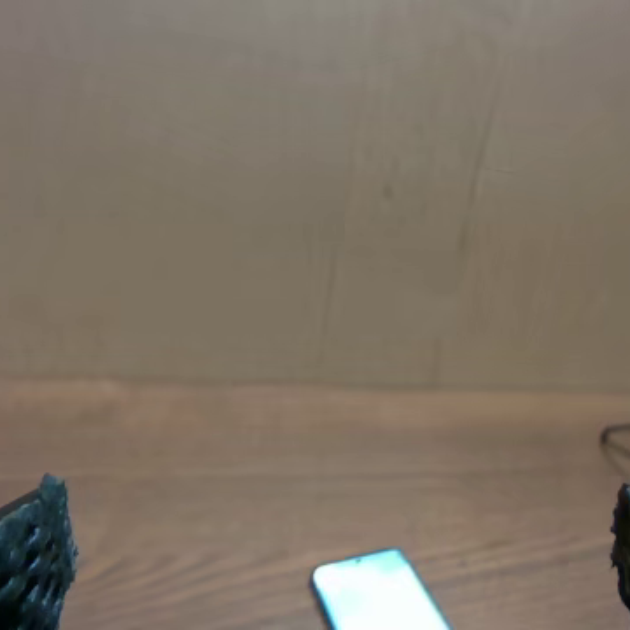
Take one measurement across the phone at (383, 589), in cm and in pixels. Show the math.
Actual span ≈ 7.9 cm
Endpoints: (315, 589), (424, 589)
Span in pixels = 424 − 315 = 109 px
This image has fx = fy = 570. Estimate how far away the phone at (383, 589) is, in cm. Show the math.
Depth = focal length × actual span ÷ span in pixels = 570 × 7.9 ÷ 109 = 41.3 cm
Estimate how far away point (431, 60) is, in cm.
57.5
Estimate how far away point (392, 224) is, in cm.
63.3
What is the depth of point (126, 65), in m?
0.53
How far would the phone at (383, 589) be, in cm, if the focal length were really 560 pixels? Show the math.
Depth = focal length × actual span ÷ span in pixels = 560 × 7.9 ÷ 109 = 40.6 cm
